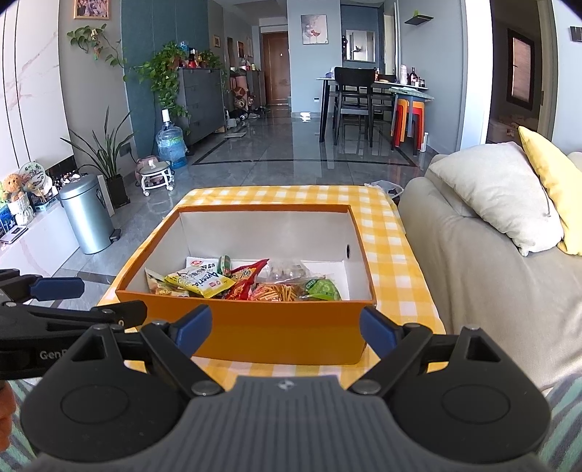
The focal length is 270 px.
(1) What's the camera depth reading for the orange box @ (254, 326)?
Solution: Approximately 0.27 m.
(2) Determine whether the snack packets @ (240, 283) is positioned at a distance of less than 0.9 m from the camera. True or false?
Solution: true
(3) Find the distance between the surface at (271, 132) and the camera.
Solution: 3.48 m from the camera.
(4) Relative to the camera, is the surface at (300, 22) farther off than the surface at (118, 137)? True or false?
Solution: true
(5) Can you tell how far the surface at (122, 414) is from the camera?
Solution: Around 0.04 m.
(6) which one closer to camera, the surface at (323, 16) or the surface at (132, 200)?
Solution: The surface at (132, 200) is nearer.
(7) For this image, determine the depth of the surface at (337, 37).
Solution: Roughly 3.58 m.
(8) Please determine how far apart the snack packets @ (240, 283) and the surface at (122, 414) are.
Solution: About 0.35 m apart.
